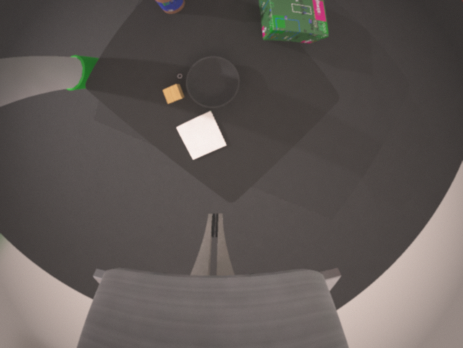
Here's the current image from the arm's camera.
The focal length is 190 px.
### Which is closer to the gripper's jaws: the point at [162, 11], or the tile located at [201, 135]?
The tile located at [201, 135], it's closer.

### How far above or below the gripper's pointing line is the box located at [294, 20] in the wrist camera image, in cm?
Should be 21.1 centimeters up.

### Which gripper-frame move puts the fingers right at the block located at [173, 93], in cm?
Travel 9.5 centimeters to the left, 6.8 centimeters up and 27.2 centimeters forward.

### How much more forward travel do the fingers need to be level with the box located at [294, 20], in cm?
23.2 centimeters in the pointing direction.

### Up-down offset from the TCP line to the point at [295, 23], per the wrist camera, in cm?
Around 20.6 centimeters up, I think.

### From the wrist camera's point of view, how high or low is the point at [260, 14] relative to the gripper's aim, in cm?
Approximately 24.4 centimeters up.

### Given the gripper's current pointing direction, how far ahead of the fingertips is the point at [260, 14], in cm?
Still 31.1 centimeters.

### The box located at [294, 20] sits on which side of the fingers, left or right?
The answer is right.

